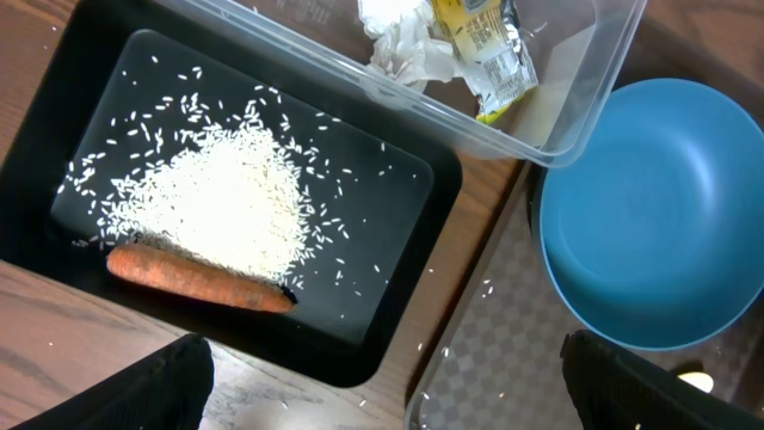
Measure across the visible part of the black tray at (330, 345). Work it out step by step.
True size ≈ 27.8 cm
Edges: (29, 110), (425, 261)
Size in the image = √((425 - 29)² + (261 - 110)²) = 424 px
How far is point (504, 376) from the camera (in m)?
0.325
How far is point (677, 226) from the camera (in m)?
0.335
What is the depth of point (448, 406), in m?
0.321
